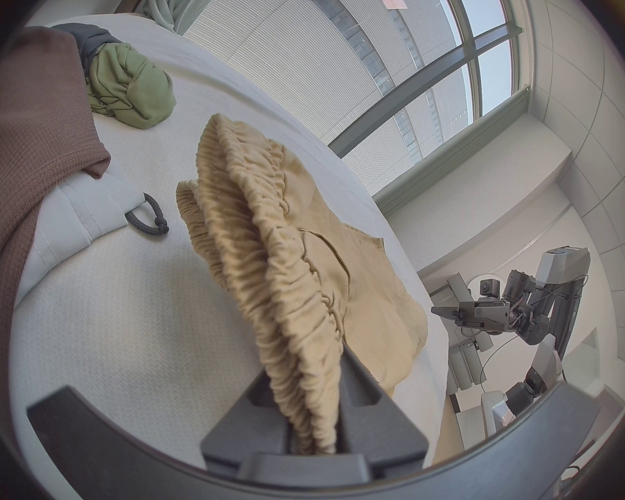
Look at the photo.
Using depth, how far is point (x=452, y=176) from point (x=417, y=103) (m)? Use a full sentence.
The real-world distance between point (x=452, y=176) and point (x=417, y=103) is approximately 1.01 m.
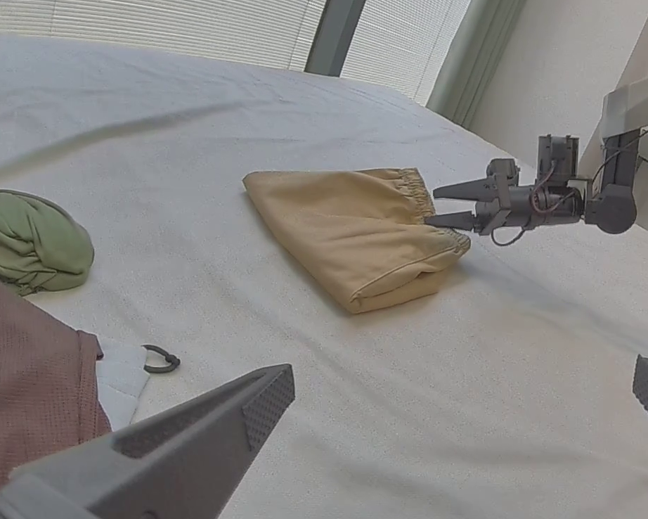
Using depth, how far is point (x=144, y=291) from point (x=387, y=7) (m)? Use a full sentence.
The real-world distance between point (x=144, y=291) and point (x=387, y=7) is approximately 1.68 m.
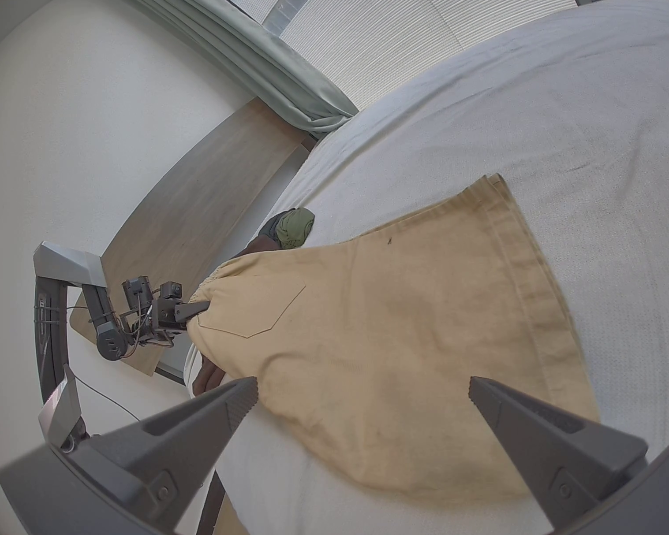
Using depth, how far is point (x=383, y=356) from point (x=471, y=200) (m)? Use a full sentence.
The real-world distance between point (x=383, y=356) and point (x=471, y=200) is approximately 0.17 m.
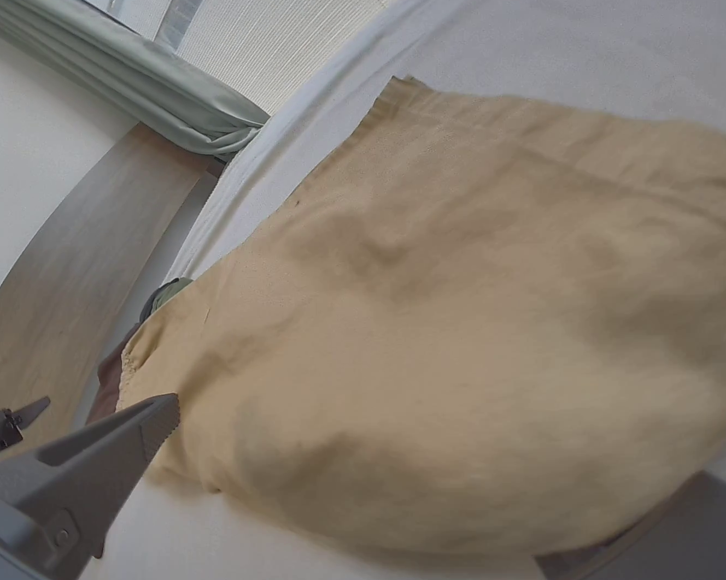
Using depth, how far is point (x=422, y=158) from point (x=313, y=390) (m)? Use a full sentence.
The real-world distance between point (x=422, y=158) and point (x=313, y=390) is approximately 0.11 m.
